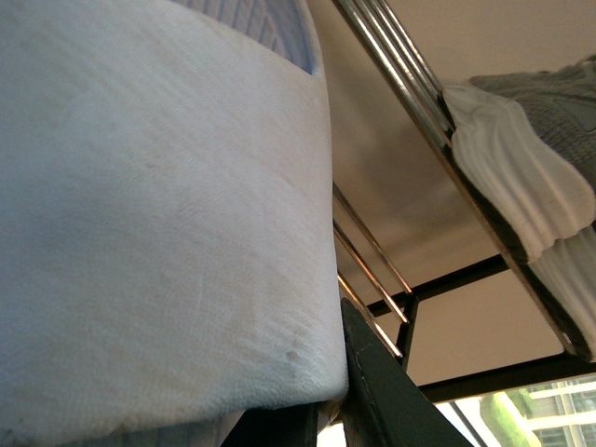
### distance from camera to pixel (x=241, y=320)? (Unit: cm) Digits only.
6.1

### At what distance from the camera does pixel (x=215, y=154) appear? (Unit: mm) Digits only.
64

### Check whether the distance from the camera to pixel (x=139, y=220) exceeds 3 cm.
Yep

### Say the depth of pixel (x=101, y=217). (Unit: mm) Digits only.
57

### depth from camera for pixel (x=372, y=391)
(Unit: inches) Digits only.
2.6

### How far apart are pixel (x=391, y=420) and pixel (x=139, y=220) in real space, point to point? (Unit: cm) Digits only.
5.2

